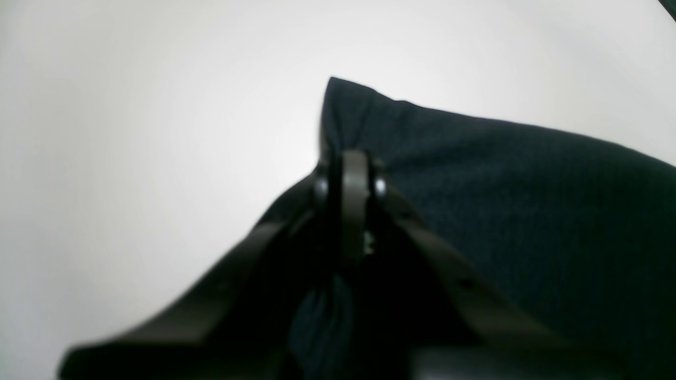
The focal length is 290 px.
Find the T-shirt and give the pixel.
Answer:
(527,211)

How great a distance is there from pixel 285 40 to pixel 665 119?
22.9 cm

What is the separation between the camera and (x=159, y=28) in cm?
15.4

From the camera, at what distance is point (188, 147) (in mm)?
134

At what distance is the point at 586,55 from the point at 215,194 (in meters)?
0.226

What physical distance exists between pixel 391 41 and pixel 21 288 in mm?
207

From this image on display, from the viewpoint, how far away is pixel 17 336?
109 millimetres

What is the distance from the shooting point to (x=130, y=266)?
0.119 metres

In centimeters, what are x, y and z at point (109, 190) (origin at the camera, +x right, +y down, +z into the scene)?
(-10.6, -0.1, 12.8)

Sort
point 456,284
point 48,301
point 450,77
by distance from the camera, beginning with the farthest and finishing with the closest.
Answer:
point 450,77, point 48,301, point 456,284

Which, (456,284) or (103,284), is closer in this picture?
(456,284)

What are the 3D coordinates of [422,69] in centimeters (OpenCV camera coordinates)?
(4.4, -6.8, 15.8)

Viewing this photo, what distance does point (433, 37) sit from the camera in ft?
0.539

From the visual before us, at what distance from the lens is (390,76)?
15.4cm

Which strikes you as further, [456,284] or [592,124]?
[592,124]

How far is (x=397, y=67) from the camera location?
0.513 ft

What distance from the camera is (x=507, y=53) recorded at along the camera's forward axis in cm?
16.7

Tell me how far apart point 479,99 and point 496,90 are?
0.012 metres
